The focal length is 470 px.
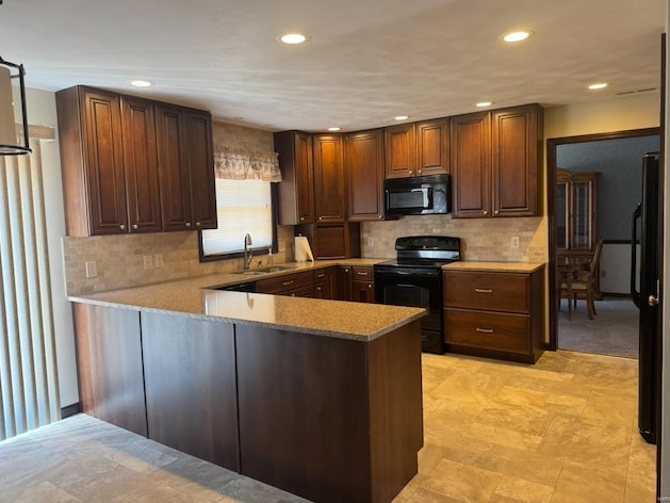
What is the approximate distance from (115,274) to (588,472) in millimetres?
3433

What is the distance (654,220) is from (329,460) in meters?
2.19

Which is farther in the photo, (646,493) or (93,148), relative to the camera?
(93,148)

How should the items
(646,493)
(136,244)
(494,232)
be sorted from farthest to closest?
(494,232)
(136,244)
(646,493)

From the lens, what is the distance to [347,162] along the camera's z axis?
545cm

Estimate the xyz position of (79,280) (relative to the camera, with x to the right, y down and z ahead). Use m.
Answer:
(-1.88, 0.22, 3.48)

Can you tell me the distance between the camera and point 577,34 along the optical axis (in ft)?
8.50

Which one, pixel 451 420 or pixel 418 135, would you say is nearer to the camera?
pixel 451 420

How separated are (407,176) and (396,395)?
123 inches

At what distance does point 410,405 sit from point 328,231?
10.8ft

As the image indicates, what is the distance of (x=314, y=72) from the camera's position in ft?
10.2

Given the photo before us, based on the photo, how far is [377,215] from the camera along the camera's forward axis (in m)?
5.29

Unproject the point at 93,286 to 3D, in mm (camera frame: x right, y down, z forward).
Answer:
(-1822, 261, 3562)

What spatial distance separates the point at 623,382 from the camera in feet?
12.4

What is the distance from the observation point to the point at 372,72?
3156 mm

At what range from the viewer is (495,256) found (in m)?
4.90

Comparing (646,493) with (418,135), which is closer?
(646,493)

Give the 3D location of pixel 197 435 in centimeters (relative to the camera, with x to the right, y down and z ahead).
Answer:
(-81, 108, 277)

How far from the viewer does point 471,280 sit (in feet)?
14.6

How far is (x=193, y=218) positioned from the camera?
3.97 meters

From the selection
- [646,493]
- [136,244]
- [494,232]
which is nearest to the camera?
[646,493]

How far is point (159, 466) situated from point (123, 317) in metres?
0.97

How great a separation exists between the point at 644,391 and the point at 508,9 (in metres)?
2.27
